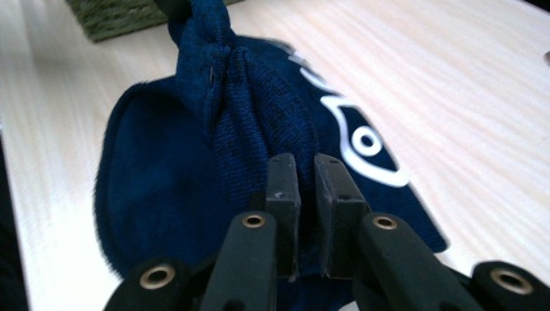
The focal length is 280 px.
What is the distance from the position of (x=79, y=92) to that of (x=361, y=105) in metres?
0.26

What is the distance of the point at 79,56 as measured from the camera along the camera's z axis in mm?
287

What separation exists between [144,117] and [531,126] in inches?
12.82

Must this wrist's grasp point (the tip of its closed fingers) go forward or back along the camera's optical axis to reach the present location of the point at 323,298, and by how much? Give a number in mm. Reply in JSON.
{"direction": "forward", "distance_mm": 33}

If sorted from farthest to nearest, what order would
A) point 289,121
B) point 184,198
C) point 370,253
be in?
point 184,198, point 289,121, point 370,253

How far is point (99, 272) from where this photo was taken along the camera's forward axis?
0.18 metres

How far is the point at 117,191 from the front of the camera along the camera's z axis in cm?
18.9

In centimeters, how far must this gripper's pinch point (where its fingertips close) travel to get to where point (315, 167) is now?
1.5

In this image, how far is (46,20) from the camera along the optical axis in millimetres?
320

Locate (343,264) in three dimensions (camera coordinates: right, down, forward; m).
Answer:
(0.019, 0.030, 0.076)

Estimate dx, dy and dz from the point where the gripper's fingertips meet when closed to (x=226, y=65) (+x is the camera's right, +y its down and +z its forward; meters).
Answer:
(-0.028, -0.045, 0.003)

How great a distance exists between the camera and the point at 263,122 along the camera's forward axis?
0.363 feet

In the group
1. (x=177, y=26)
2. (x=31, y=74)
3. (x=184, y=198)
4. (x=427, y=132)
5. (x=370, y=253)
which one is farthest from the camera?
(x=31, y=74)

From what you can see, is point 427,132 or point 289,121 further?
point 427,132

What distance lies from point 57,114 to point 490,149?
36.9cm

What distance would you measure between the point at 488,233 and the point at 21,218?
1.058 feet

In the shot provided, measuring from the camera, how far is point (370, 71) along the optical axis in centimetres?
27.8

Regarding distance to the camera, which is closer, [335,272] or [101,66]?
[335,272]

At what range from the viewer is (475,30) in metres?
0.32

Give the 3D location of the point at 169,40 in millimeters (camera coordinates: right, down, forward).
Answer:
(-112, -124, 301)

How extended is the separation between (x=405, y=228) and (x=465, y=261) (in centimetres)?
15.9

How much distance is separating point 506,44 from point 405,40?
0.363 ft

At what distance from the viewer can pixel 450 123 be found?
24.4cm

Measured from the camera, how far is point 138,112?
21.7 cm

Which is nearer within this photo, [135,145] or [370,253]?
[370,253]

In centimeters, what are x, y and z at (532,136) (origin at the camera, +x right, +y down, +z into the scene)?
(22.0, -1.7, 23.8)

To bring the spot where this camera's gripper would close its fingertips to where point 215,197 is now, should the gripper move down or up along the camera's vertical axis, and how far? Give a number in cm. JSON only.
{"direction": "down", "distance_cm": 2.0}
